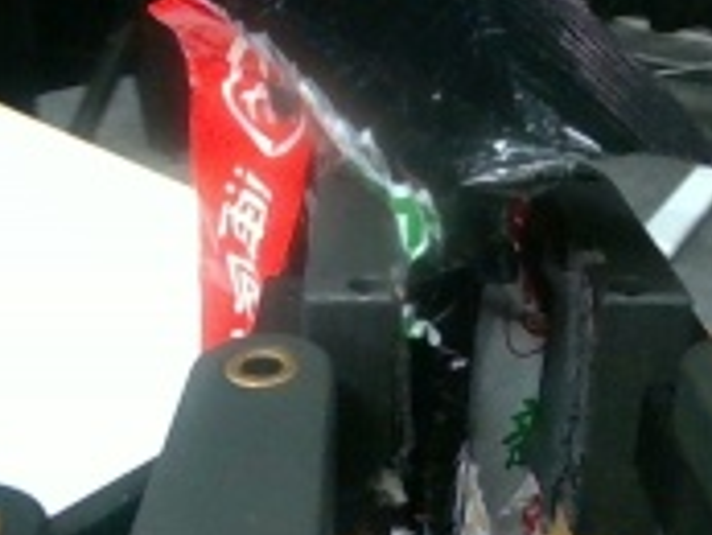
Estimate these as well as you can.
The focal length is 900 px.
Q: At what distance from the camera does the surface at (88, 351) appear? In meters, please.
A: 0.494 meters
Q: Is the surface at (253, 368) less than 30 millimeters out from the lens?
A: no
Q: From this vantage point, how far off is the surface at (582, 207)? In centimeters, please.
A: 9.2 centimeters
